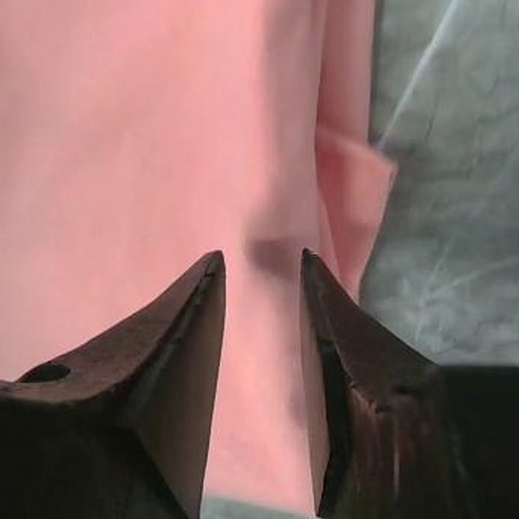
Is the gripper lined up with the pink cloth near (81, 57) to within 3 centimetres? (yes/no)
no
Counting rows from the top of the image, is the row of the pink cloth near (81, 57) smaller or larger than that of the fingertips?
The row number is smaller for the pink cloth near (81, 57).
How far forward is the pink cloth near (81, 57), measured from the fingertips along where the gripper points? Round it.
In the pointing direction, the distance still to close between the jaws and the pink cloth near (81, 57) is 6 centimetres.
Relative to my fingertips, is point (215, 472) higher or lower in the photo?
In the photo, point (215, 472) appears lower than the fingertips.
